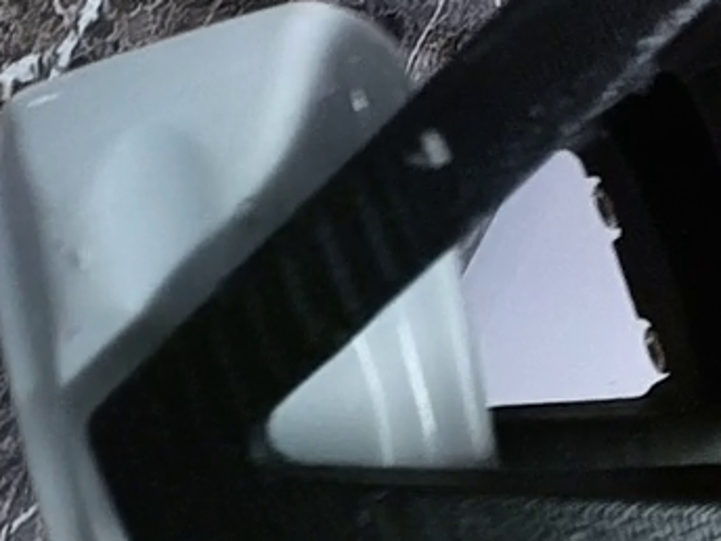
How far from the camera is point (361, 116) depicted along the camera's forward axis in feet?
0.21

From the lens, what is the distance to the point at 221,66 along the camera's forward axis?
6.3cm

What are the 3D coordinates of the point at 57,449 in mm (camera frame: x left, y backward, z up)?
(28, -60, -17)

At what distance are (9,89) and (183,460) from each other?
8.07 inches

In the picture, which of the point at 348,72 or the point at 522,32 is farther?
the point at 348,72

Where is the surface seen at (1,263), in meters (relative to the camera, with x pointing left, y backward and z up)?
(0.036, -0.065, 0.001)

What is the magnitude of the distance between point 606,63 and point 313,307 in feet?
0.09

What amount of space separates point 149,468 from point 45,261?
23 millimetres

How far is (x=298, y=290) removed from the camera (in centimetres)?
5.1

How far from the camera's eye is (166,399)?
0.175 ft

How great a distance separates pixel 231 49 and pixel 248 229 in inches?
0.69

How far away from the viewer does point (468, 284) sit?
0.73 m

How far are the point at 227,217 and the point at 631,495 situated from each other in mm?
40

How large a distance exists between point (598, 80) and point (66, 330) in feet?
0.16

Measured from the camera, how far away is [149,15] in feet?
0.84

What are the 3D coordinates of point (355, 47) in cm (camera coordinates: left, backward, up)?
(0.0, -6.5, 2.1)

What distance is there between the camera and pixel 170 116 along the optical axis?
0.06 metres

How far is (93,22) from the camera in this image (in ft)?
0.77

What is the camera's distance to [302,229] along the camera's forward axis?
0.168 feet

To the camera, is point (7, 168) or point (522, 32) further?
point (7, 168)
